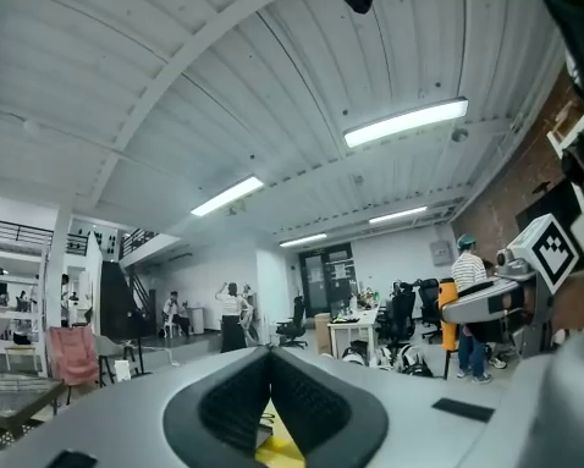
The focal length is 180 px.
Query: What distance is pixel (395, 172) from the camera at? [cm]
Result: 287.1cm
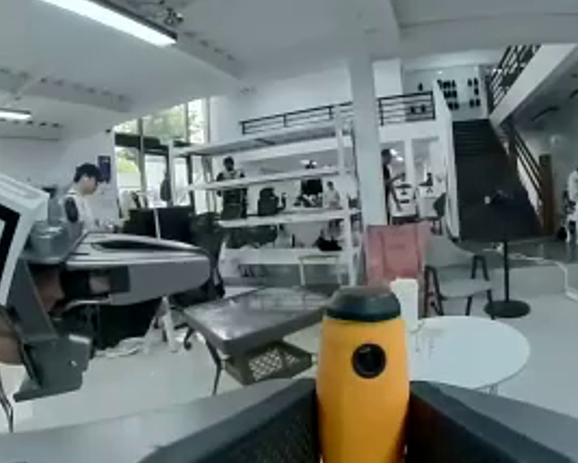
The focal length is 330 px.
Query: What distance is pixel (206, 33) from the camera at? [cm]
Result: 302.2cm
